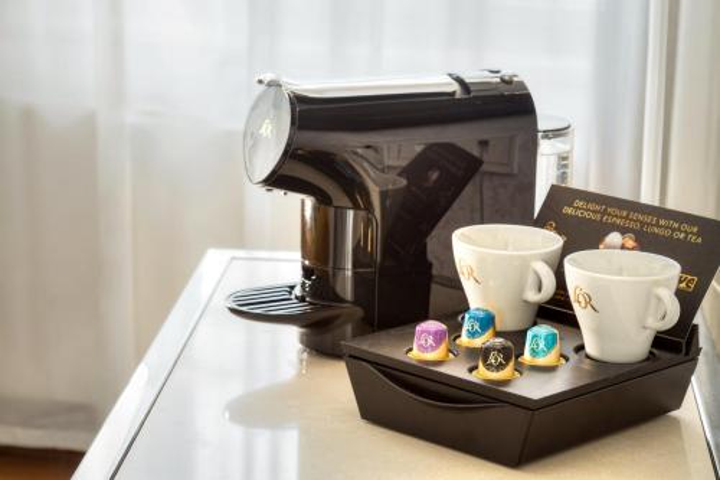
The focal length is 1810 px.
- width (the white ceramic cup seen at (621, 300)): 0.1 m
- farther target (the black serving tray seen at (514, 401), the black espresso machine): the black espresso machine
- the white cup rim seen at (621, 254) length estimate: 0.1 m
